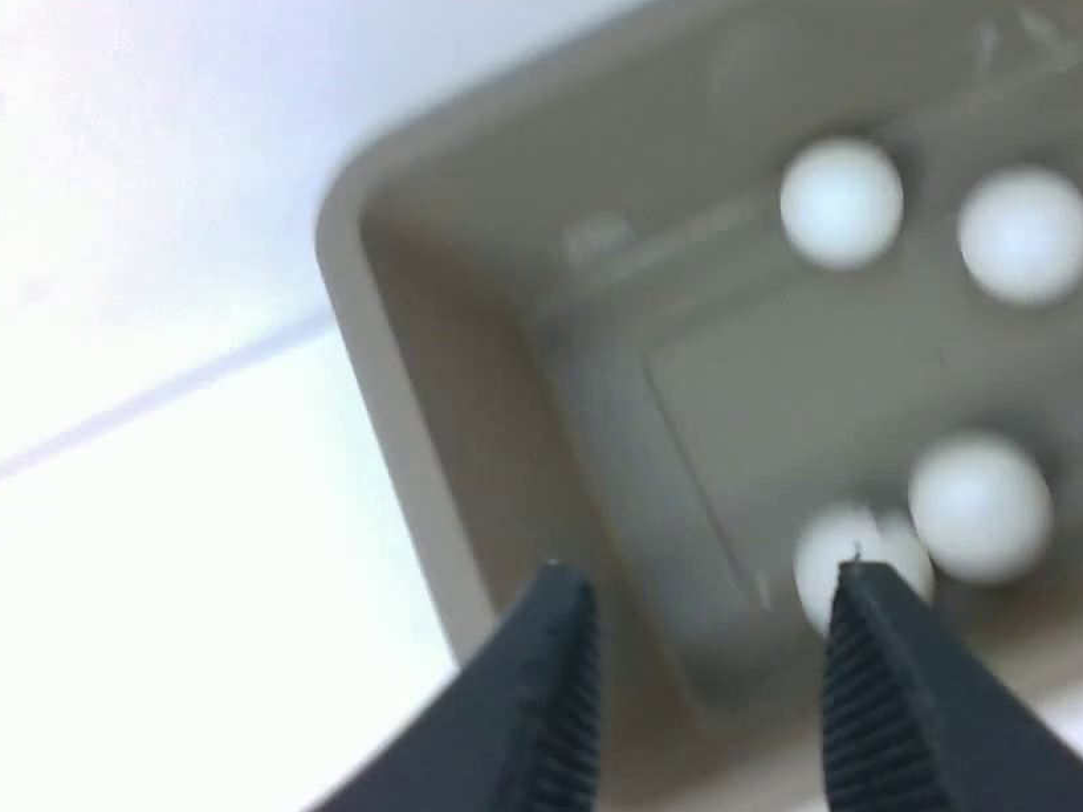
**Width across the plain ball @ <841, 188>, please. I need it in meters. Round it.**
Close to 0.04m.

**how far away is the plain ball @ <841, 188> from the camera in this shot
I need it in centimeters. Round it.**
Its depth is about 39cm.

